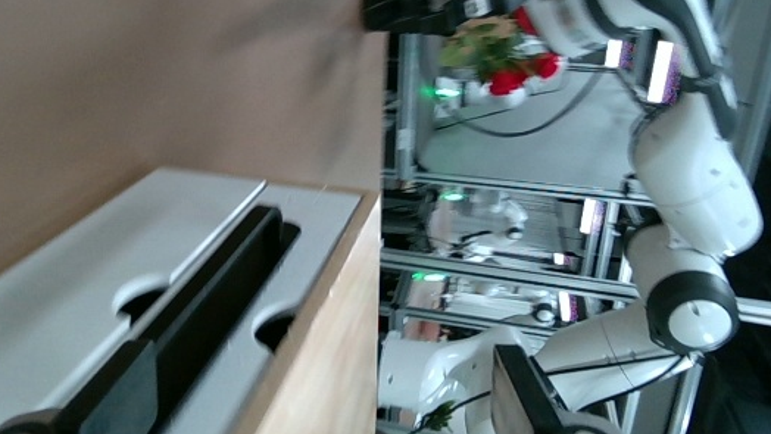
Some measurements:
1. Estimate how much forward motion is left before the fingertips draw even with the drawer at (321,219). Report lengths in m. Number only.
0.239
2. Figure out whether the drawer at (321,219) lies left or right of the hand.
left
